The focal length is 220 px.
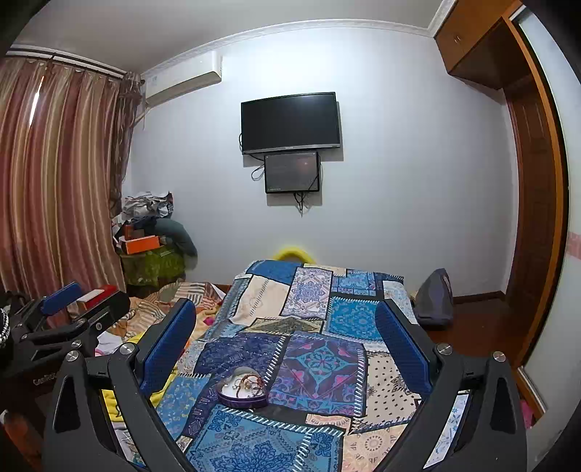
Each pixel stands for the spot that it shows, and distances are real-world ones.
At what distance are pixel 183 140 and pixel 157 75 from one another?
85.8 centimetres

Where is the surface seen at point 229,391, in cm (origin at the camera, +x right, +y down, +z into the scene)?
(-10.5, 29.6, 35.6)

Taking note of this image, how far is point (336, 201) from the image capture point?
158.0 centimetres

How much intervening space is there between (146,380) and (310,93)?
1.744 m

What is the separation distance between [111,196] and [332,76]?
7.369ft

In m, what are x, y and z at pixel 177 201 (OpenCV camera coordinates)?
(-0.958, -0.348, 1.854)

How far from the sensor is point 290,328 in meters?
0.609

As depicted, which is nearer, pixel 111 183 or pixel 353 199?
pixel 353 199

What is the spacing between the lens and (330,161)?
5.005 ft

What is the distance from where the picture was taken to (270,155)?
153.5 cm

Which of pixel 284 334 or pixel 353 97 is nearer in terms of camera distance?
pixel 284 334

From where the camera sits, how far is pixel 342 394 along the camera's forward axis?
0.371m

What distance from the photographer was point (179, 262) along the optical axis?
184.0 cm

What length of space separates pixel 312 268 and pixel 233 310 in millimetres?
428

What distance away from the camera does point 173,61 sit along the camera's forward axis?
59.26 inches

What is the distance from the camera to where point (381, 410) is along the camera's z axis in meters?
0.293

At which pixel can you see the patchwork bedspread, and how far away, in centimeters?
[309,349], 49.5 centimeters

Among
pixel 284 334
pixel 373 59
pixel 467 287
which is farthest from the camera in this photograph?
pixel 467 287
